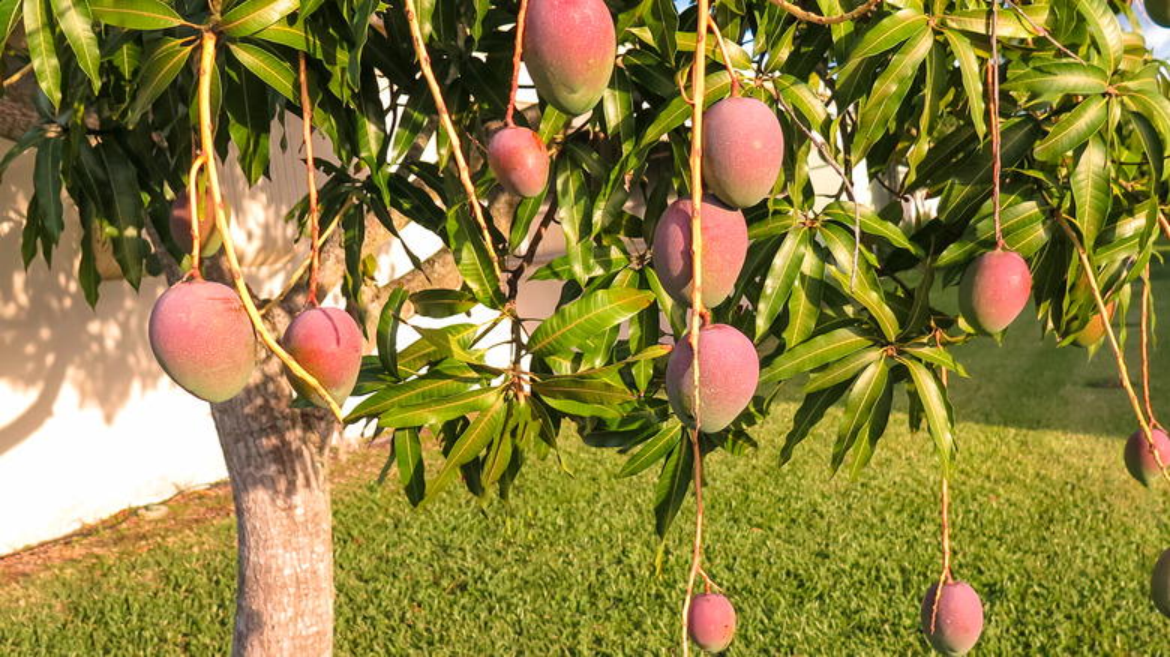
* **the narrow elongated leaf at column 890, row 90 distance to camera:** 1.6 meters.
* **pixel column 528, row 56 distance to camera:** 1.2 meters.
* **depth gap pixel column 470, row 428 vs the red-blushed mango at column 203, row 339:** 0.5 meters.
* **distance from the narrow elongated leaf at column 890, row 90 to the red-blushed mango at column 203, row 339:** 0.8 meters.
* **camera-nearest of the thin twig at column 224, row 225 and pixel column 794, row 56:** The thin twig at column 224, row 225.
